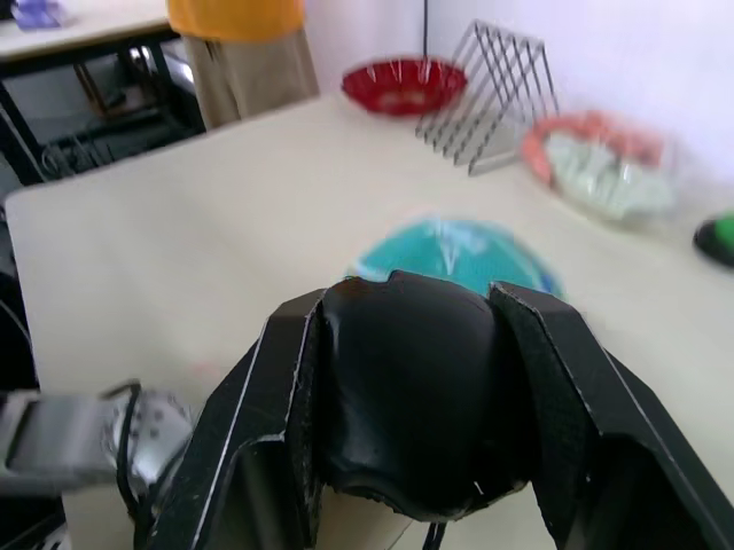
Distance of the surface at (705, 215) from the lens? 0.567 metres.
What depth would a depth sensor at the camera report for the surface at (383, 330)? 0.076 metres.
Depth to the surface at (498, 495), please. 0.068 metres.
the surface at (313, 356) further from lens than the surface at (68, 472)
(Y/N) N.
